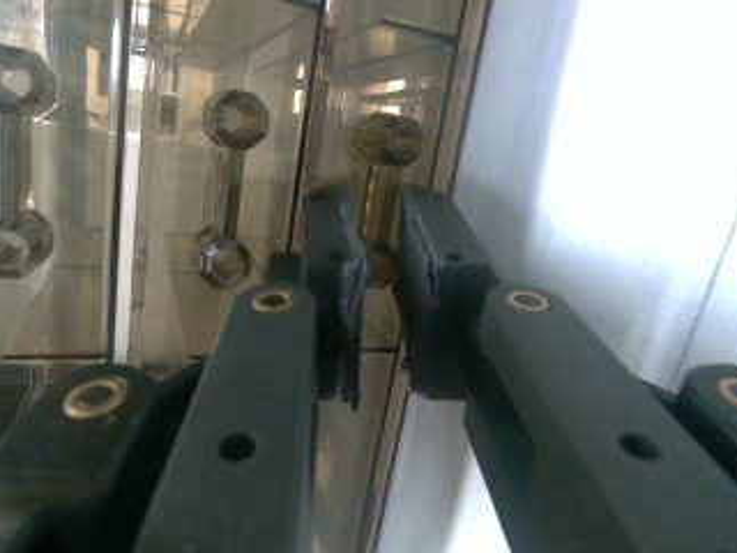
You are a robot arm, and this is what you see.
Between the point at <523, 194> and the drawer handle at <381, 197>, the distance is 1.1 inches.
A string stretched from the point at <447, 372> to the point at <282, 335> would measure 1.1 inches.
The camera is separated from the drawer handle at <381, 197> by 3.7 inches.
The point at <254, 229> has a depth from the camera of 3.4 inches.
